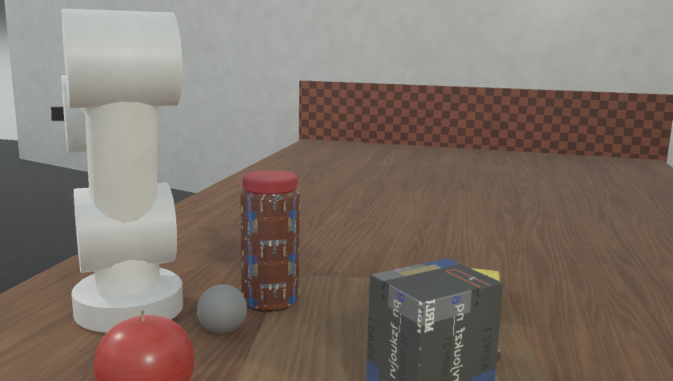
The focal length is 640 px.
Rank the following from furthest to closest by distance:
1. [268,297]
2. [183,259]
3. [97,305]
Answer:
[183,259], [268,297], [97,305]

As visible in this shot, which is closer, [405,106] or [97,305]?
[97,305]

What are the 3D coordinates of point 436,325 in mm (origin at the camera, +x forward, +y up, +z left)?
(463, -98, -72)

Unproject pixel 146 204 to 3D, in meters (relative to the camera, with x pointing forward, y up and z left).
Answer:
(0.654, -0.014, 0.195)

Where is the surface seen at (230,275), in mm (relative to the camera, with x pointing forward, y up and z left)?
(829, -111, 138)

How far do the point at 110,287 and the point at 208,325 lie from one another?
116 mm

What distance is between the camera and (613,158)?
1.739 metres

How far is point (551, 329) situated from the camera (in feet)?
2.282

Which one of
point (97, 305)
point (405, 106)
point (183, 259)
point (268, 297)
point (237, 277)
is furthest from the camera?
point (405, 106)

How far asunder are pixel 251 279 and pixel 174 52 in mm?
267

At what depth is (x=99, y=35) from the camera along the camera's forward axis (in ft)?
1.791

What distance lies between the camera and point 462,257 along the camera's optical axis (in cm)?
91.8

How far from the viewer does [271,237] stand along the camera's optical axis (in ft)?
2.275

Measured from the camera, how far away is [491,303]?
0.491 meters

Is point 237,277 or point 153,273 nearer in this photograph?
point 153,273

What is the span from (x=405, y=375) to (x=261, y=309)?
275mm

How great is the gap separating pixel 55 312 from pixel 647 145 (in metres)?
1.565

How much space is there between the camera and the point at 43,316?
699 mm

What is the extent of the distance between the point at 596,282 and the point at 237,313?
0.477 m

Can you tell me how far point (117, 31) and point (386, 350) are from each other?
1.161 feet

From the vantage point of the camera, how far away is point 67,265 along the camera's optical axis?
853 millimetres

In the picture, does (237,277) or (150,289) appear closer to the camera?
(150,289)

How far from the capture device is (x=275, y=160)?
5.255ft
